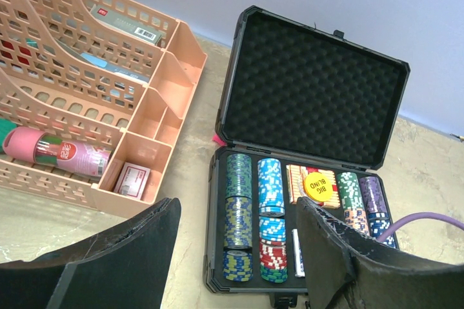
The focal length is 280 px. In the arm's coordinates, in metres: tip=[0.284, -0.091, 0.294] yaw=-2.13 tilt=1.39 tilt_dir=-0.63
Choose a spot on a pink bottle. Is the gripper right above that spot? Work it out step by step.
Pink bottle: pixel (33, 146)
Where the gripper would land: (167, 276)
Offset right in the image ≈ -0.189 m
Offset up in the image ≈ 0.133 m
Image right, in the arm's axes = (cos(yaw), sin(yaw)) = (cos(-2.13), sin(-2.13)) = (-0.531, -0.848)
Image up, in the arm's axes = (-sin(yaw), cos(yaw)) = (0.848, -0.531)
Move = offset right * image right + offset up * image up = -0.189 * (-0.531, -0.848) + 0.133 * (0.848, -0.531) = (0.213, 0.090) m
New position = tip + move = (0.284, -0.091) + (0.213, 0.090) = (0.497, -0.001) m
Length of the move = sqrt(0.213^2 + 0.090^2) = 0.231 m
Lined up (within 0.02 m)? 0.231 >= 0.02, so no
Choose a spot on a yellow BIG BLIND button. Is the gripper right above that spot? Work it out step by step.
Yellow BIG BLIND button: pixel (318, 186)
Where the gripper would land: (167, 276)
Offset right in the image ≈ 0.202 m
Offset up in the image ≈ 0.133 m
Image right, in the arm's axes = (cos(yaw), sin(yaw)) = (cos(-2.13), sin(-2.13)) = (-0.531, -0.848)
Image up, in the arm's axes = (-sin(yaw), cos(yaw)) = (0.848, -0.531)
Move = offset right * image right + offset up * image up = 0.202 * (-0.531, -0.848) + 0.133 * (0.848, -0.531) = (0.006, -0.242) m
New position = tip + move = (0.284, -0.091) + (0.006, -0.242) = (0.290, -0.333) m
Length of the move = sqrt(0.006^2 + (-0.242)^2) = 0.242 m
Lined up (within 0.02 m)? 0.242 >= 0.02, so no
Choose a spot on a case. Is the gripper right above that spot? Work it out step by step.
Case: pixel (312, 92)
Where the gripper would land: (167, 276)
Offset right in the image ≈ 0.188 m
Offset up in the image ≈ 0.293 m
Image right, in the arm's axes = (cos(yaw), sin(yaw)) = (cos(-2.13), sin(-2.13)) = (-0.531, -0.848)
Image up, in the arm's axes = (-sin(yaw), cos(yaw)) = (0.848, -0.531)
Move = offset right * image right + offset up * image up = 0.188 * (-0.531, -0.848) + 0.293 * (0.848, -0.531) = (0.149, -0.315) m
New position = tip + move = (0.284, -0.091) + (0.149, -0.315) = (0.433, -0.406) m
Length of the move = sqrt(0.149^2 + (-0.315)^2) = 0.348 m
Lined up (within 0.02 m)? 0.348 >= 0.02, so no
